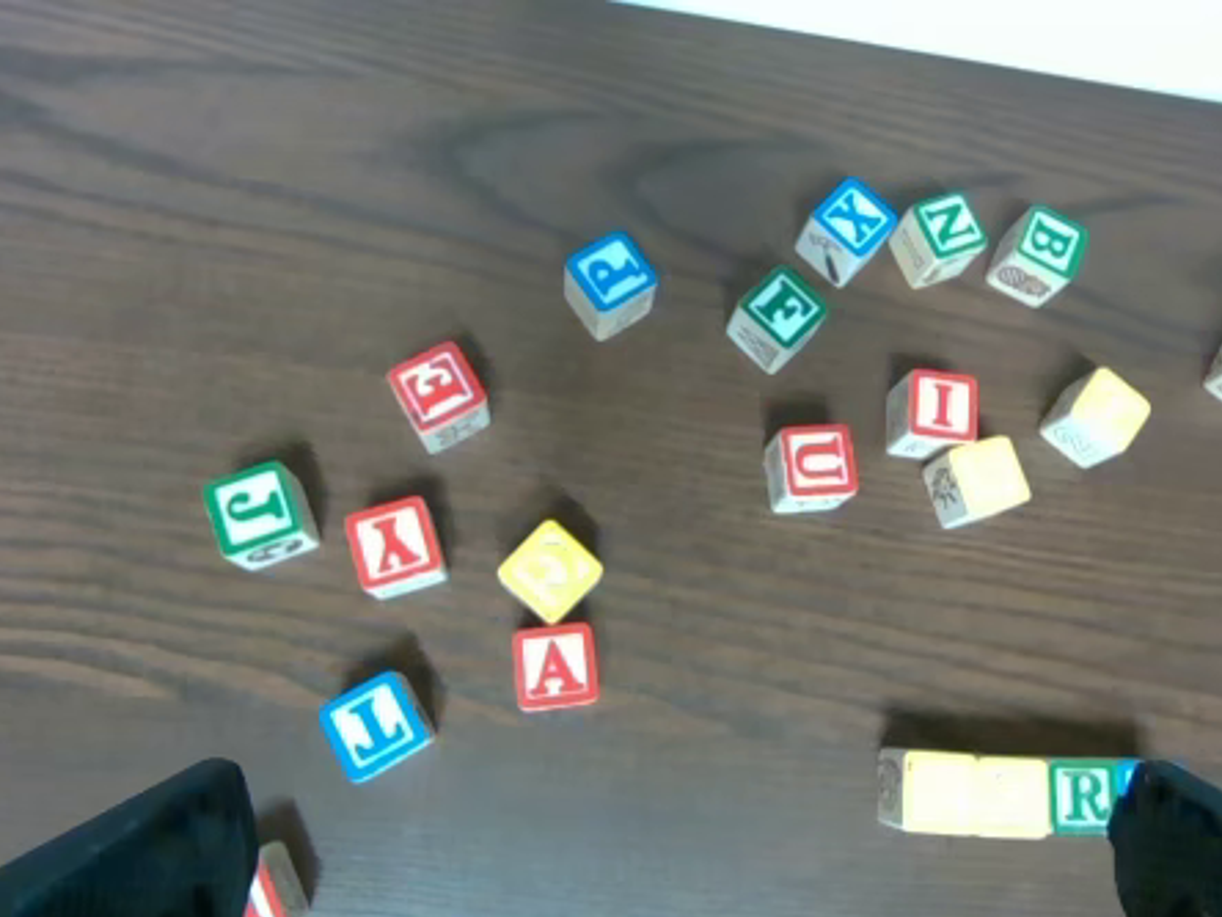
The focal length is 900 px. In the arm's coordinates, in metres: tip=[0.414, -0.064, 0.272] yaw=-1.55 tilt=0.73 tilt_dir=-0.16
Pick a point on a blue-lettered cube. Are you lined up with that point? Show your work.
Blue-lettered cube: at (606, 287)
Where the gripper would land if lowered straight down: (564, 756)
Offset right in the picture ≈ 0.009 m
Offset up in the picture ≈ 0.189 m
Picture right, in the arm's axes = (cos(yaw), sin(yaw)) = (cos(-1.55), sin(-1.55)) = (0.021, -1.000)
Picture up, in the arm's axes = (-sin(yaw), cos(yaw)) = (1.000, 0.021)
Move = offset right × picture right + offset up × picture up = 0.009 × (0.021, -1.000) + 0.189 × (1.000, 0.021) = (0.189, -0.005) m
Target = tip + move = (0.414, -0.064) + (0.189, -0.005) = (0.603, -0.069) m
Length of the move = √(0.189² + (-0.005)²) = 0.189 m
Lined up (within 0.02 m)? 0.189 ≥ 0.02, so no
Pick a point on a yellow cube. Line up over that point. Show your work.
Yellow cube: at (551, 568)
Where the gripper would land if lowered straight down: (564, 756)
Offset right in the picture ≈ -0.009 m
Offset up in the picture ≈ 0.069 m
Picture right, in the arm's axes = (cos(yaw), sin(yaw)) = (cos(-1.55), sin(-1.55)) = (0.021, -1.000)
Picture up, in the arm's axes = (-sin(yaw), cos(yaw)) = (1.000, 0.021)
Move = offset right × picture right + offset up × picture up = -0.009 × (0.021, -1.000) + 0.069 × (1.000, 0.021) = (0.069, 0.010) m
Target = tip + move = (0.414, -0.064) + (0.069, 0.010) = (0.483, -0.054) m
Length of the move = √(0.069² + 0.010²) = 0.070 m
Already lined up (within 0.02 m)? 0.070 ≥ 0.02, so no
